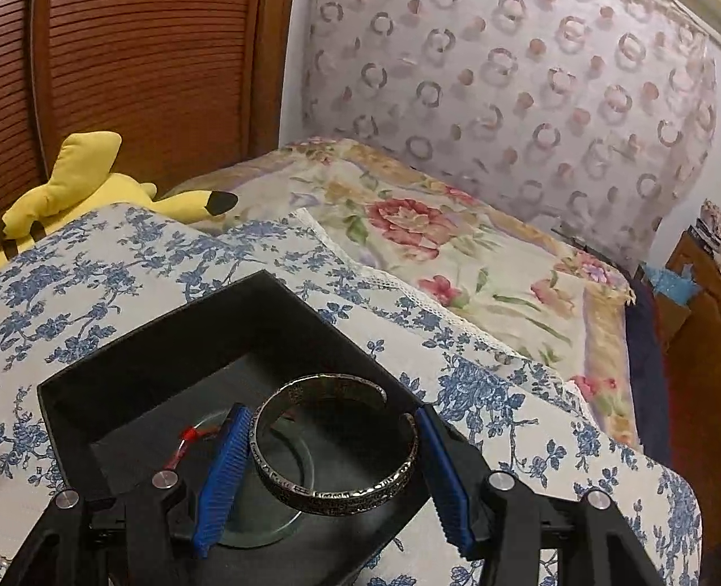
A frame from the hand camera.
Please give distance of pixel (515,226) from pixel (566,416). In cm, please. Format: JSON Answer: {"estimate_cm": 101.6}
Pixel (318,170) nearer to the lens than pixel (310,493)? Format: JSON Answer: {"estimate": false}
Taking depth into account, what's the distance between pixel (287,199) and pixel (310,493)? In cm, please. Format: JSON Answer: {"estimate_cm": 87.4}
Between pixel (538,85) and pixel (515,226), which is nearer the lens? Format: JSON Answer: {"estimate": "pixel (515,226)"}
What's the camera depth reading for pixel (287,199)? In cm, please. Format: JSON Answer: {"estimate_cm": 88.9}
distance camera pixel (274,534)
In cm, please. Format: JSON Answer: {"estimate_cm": 12.2}
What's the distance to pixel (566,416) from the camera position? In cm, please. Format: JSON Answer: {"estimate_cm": 20.3}
